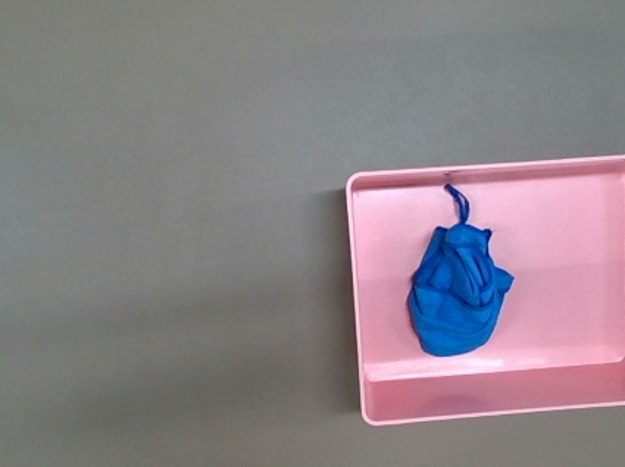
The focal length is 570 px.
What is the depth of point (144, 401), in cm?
64.1
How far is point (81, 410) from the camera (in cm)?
64.1
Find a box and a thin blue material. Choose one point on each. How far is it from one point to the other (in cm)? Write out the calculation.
Box: pixel (591, 232), depth ≈ 61.8 cm
Thin blue material: pixel (458, 291), depth ≈ 59.2 cm
Gap in the image plane ≈ 16.5 cm
Depth gap = 61.8 - 59.2 = 2.6 cm
Total distance = √(gap in the image plane² + depth gap²) = √(16.5² + 2.6²) = 16.7 cm
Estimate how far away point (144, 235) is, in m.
0.611
